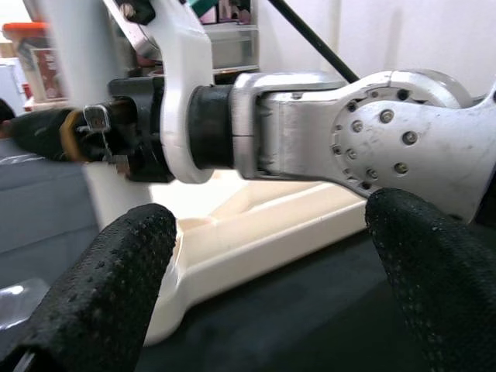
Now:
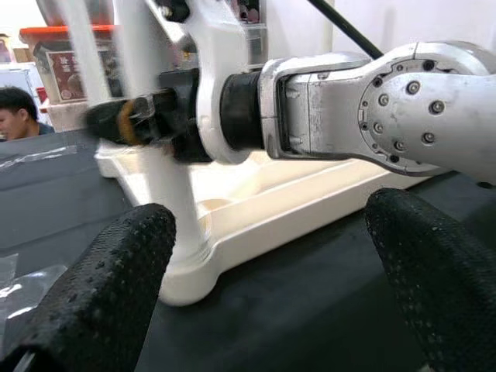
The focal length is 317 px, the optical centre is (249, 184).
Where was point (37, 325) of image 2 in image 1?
on the gripper
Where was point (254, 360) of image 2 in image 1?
out of view
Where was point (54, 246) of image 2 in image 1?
[32, 257]
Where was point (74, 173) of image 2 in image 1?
[57, 178]
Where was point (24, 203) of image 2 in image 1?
out of view
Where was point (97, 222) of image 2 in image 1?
[78, 231]
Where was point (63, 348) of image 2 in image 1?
on the gripper
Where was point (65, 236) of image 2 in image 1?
[44, 247]
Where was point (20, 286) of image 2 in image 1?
out of view
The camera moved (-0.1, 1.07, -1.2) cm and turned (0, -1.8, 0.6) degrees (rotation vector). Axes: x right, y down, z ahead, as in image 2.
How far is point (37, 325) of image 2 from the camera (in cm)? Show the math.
Same point in image 1: it moves with the camera, so can't triangulate
Depth by eye ~ 5.7 cm
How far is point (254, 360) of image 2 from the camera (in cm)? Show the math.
Same point in image 1: out of view, so can't triangulate
Depth by eye ~ 20.9 cm
